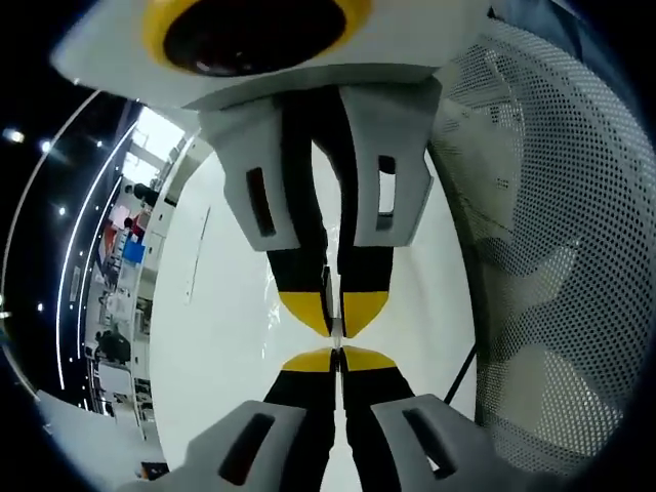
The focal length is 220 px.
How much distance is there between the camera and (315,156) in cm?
35.8

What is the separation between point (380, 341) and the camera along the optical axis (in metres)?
0.196

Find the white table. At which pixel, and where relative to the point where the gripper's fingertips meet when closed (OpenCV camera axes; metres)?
(236, 338), offset (-0.161, 0.103, 0.191)

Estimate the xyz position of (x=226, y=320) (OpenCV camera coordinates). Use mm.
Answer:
(-197, 134, 348)

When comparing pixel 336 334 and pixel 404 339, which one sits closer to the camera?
pixel 336 334

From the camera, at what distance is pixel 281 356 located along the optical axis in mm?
254

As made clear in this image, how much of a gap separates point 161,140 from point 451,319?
551.5 cm

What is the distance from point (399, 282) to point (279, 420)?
18.1cm

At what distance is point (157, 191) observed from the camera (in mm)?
3375

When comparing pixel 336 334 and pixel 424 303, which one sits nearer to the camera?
pixel 336 334

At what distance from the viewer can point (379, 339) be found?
0.647 ft

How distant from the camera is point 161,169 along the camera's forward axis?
3494 mm

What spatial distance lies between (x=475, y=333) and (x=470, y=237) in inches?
3.58

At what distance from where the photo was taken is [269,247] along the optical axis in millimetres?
87

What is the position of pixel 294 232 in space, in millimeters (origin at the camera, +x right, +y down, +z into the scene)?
(-15, -6, 82)

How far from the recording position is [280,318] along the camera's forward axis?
0.276 meters

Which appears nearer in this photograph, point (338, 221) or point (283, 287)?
point (283, 287)

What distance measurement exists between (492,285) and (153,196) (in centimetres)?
490.4
